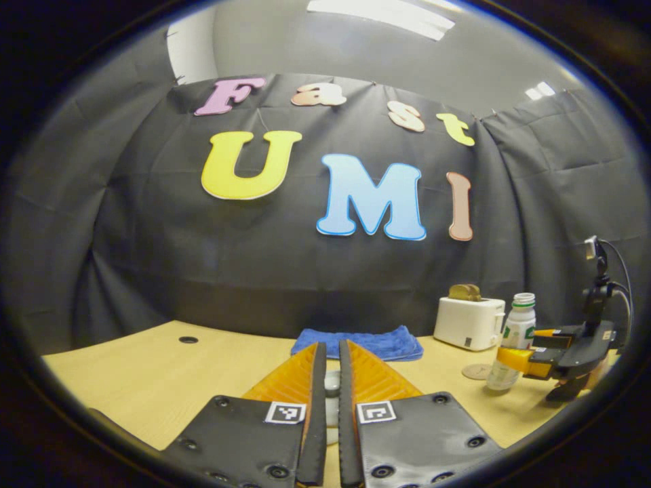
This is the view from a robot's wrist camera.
<question>Give me the range from the camera to the point at (270, 360). Answer in meters.</question>
<answer>0.447 m</answer>
<question>What is the distance between the camera and the point at (168, 136)? Answer in meters.</question>
<answer>0.650 m</answer>
<question>Figure out whether the point at (343, 100) or the point at (403, 364) is nearer the camera.</question>
<answer>the point at (403, 364)</answer>
